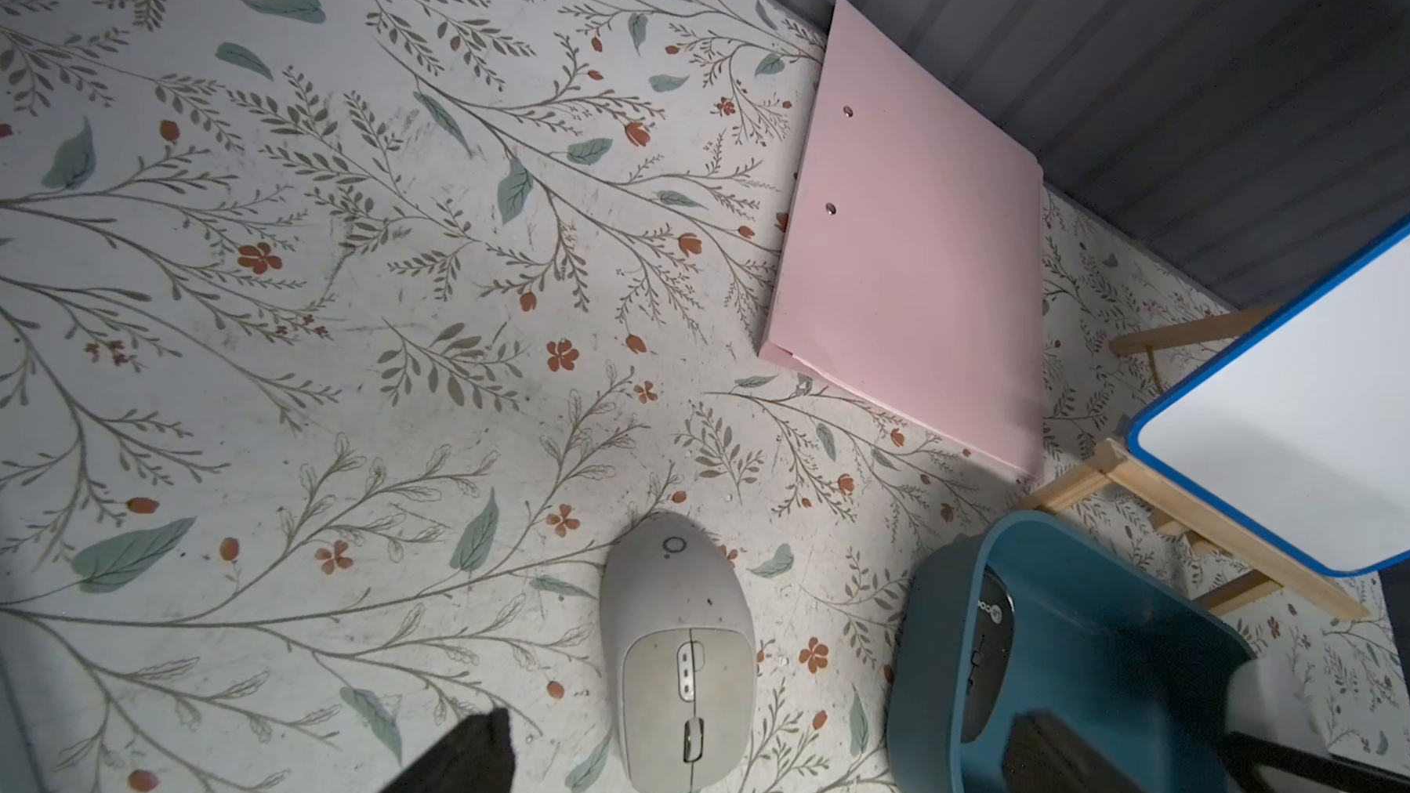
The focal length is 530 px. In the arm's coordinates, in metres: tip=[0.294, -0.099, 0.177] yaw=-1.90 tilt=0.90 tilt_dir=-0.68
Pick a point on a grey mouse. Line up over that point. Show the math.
Grey mouse: pixel (676, 618)
Going straight down, the gripper lands at: (615, 689)
Gap right in the picture: about 0.021 m
Gap up in the picture: about 0.025 m
Picture right, in the arm's axes = (cos(yaw), sin(yaw)) = (cos(-1.90), sin(-1.90)) = (-0.323, -0.946)
Picture up, in the arm's axes = (-sin(yaw), cos(yaw)) = (0.946, -0.323)
Move = gap right * picture right + gap up * picture up = 0.021 * (-0.323, -0.946) + 0.025 * (0.946, -0.323) = (0.017, -0.028) m
Goal = tip + move = (0.294, -0.099) + (0.017, -0.028) = (0.311, -0.127) m
Distance to move = sqrt(0.017^2 + (-0.028)^2) = 0.033 m
Already lined up (within 0.02 m)? 0.033 >= 0.02, so no
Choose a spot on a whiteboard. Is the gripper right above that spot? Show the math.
Whiteboard: pixel (1335, 432)
Going straight down, the gripper lands at: (615, 689)
Gap right in the picture: about 0.350 m
Gap up in the picture: about 0.113 m
Picture right, in the arm's axes = (cos(yaw), sin(yaw)) = (cos(-1.90), sin(-1.90)) = (-0.323, -0.946)
Picture up, in the arm's axes = (-sin(yaw), cos(yaw)) = (0.946, -0.323)
Move = gap right * picture right + gap up * picture up = 0.350 * (-0.323, -0.946) + 0.113 * (0.946, -0.323) = (-0.006, -0.368) m
Goal = tip + move = (0.294, -0.099) + (-0.006, -0.368) = (0.288, -0.467) m
Distance to move = sqrt((-0.006)^2 + (-0.368)^2) = 0.368 m
Lined up (within 0.02 m)? 0.368 >= 0.02, so no
